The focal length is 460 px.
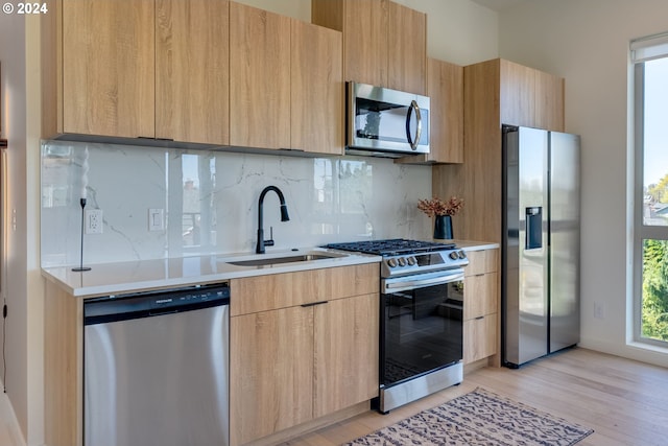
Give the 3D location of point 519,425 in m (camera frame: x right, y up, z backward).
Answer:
(1.02, -1.11, -2.51)

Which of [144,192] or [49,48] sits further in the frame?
[144,192]

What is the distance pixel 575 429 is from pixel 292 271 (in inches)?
68.8

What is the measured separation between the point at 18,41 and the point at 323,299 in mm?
2020

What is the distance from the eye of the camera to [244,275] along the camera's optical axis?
209 centimetres

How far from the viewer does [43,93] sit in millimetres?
2121

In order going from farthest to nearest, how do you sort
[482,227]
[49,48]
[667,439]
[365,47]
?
[482,227]
[365,47]
[667,439]
[49,48]

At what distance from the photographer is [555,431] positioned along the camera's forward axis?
244 centimetres

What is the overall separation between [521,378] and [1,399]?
11.0 feet

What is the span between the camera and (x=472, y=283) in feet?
10.7

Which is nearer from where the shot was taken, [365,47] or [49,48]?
[49,48]

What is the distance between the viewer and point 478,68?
11.8ft

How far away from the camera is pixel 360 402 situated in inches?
104

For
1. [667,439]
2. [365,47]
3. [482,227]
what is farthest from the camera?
[482,227]

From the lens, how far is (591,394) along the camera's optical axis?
293 cm

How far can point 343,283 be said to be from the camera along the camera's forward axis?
2.50 m

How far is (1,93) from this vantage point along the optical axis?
291 cm

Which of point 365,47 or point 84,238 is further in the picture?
point 365,47

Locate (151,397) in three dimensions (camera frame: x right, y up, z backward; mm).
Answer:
(-732, -701, -1842)

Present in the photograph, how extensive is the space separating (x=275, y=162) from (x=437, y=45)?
1976mm

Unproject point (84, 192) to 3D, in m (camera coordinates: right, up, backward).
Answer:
(-1.24, 0.15, -2.28)

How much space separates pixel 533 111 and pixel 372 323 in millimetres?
2306

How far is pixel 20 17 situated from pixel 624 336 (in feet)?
14.8
